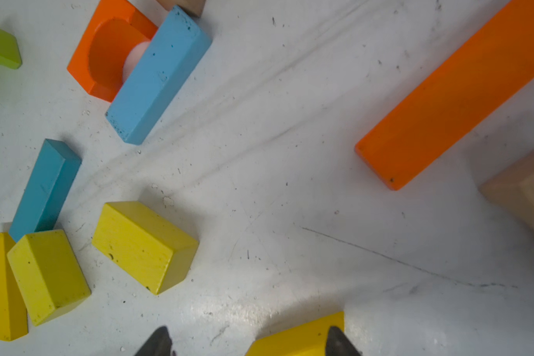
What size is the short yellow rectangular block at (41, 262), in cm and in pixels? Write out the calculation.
Physical span ≈ 6.3 cm
Edges: (29, 233), (64, 313)
Span in pixels = √((64 - 29)² + (313 - 233)²) = 87 px
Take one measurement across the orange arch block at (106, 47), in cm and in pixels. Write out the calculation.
Physical span ≈ 5.9 cm
Edges: (82, 87), (133, 6)
Span in pixels = √((133 - 82)² + (87 - 6)²) = 96 px
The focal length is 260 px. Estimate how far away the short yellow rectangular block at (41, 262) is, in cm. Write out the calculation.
Depth = focal length · physical span / span in pixels = 260 · 6.3 / 87 = 18.8 cm
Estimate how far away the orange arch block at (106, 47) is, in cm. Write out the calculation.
Depth = focal length · physical span / span in pixels = 260 · 5.9 / 96 = 16.0 cm
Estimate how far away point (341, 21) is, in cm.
14.5
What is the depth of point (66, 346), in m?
0.224
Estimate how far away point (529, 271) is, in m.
0.118
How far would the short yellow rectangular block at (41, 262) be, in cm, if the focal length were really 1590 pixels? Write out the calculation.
Depth = focal length · physical span / span in pixels = 1590 · 6.3 / 87 = 115.1 cm
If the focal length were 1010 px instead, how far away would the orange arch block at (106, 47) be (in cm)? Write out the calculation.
Depth = focal length · physical span / span in pixels = 1010 · 5.9 / 96 = 62.1 cm
